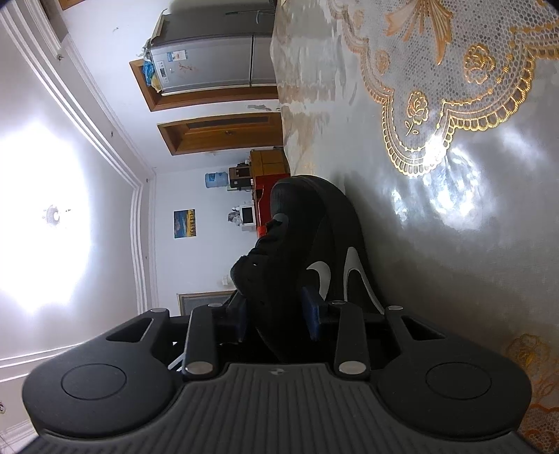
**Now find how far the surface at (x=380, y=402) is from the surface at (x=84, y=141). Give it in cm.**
They're about 326.8 cm apart.

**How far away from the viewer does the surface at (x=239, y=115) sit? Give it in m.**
Close to 3.297 m.

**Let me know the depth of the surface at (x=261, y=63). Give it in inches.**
68.6 in, roughly.

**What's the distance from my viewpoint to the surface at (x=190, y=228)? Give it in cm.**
I'd estimate 406.5 cm.

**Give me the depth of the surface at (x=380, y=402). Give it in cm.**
4.2 cm from the camera.

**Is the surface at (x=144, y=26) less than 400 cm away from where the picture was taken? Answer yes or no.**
Yes.

